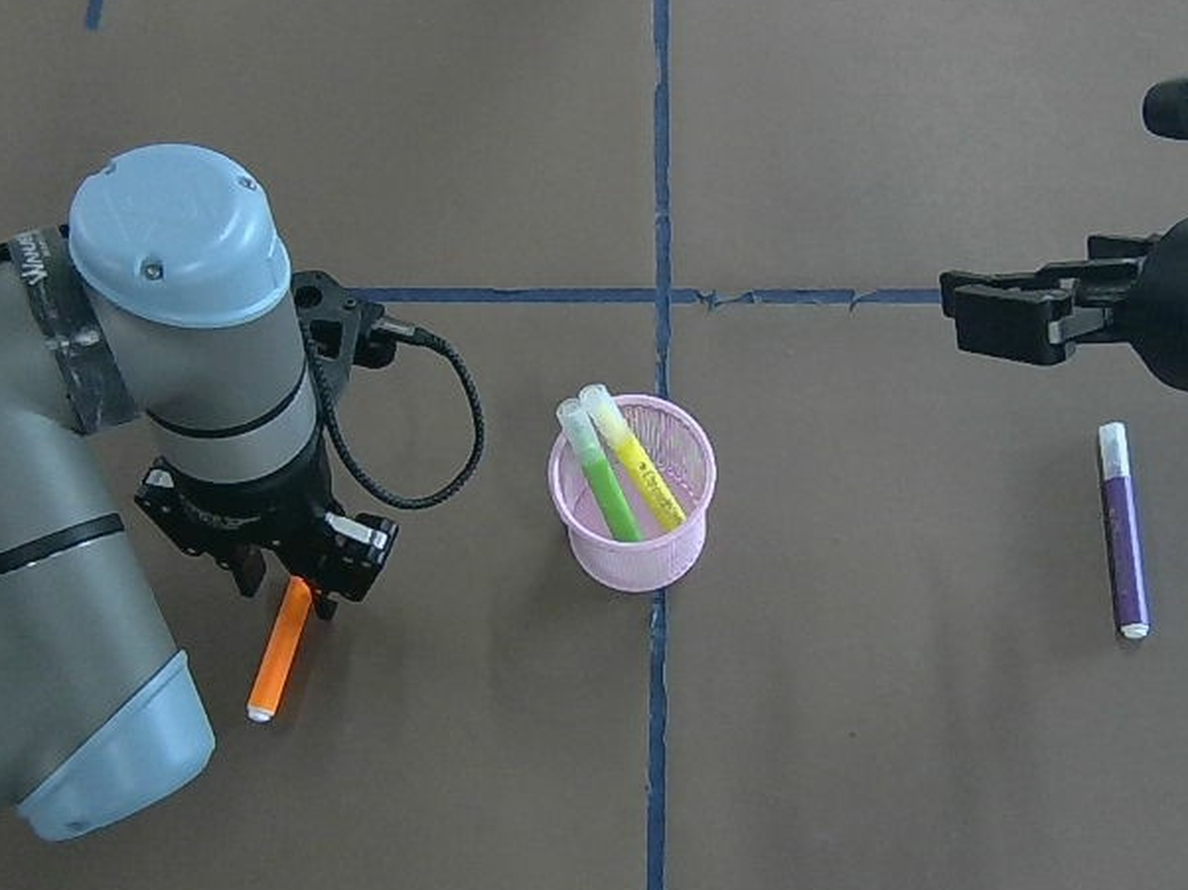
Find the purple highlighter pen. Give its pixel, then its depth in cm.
(1125, 541), 83.3 cm
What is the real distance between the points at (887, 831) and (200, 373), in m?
0.454
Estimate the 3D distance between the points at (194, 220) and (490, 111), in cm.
44.5
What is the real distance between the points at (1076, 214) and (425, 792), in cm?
56.0
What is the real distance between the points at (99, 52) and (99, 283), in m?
0.519
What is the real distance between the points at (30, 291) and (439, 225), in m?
0.411
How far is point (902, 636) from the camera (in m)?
0.820
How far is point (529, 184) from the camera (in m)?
0.929
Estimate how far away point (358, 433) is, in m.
0.861
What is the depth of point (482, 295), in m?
0.897
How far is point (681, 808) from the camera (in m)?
0.786
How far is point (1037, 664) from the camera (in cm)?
81.7
